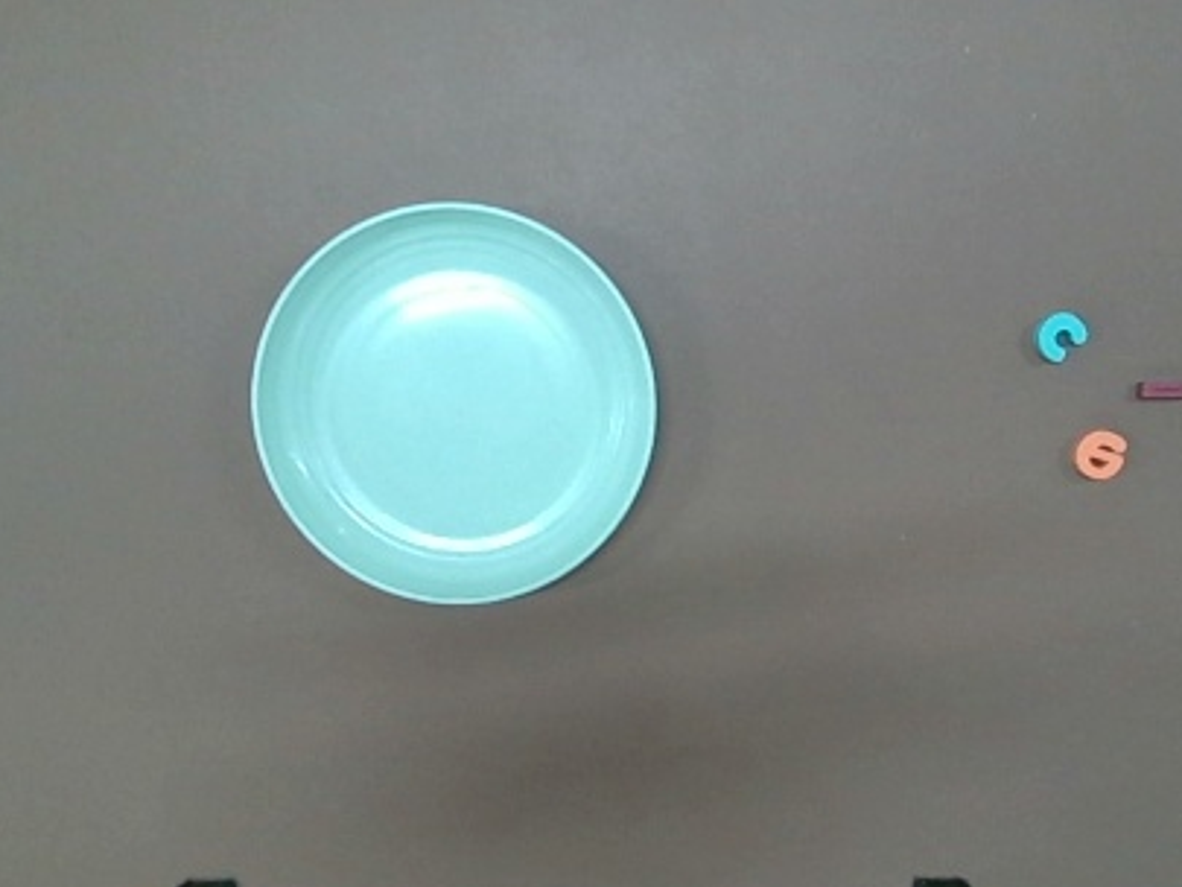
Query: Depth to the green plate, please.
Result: 568 mm
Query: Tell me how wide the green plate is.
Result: 197 mm
